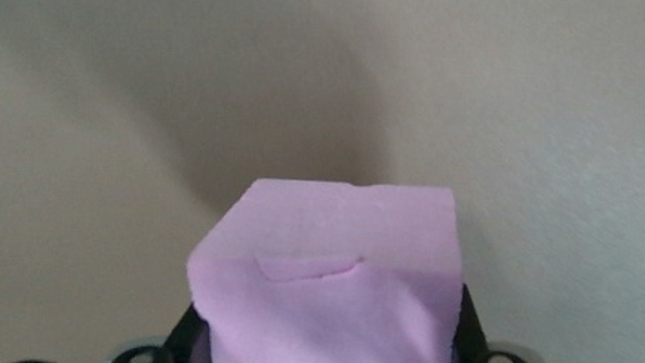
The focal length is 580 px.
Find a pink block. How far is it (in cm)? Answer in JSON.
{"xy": [326, 283], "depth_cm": 12.6}
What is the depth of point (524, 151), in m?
0.229
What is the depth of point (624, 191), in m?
0.231
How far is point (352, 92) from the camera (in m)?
0.226
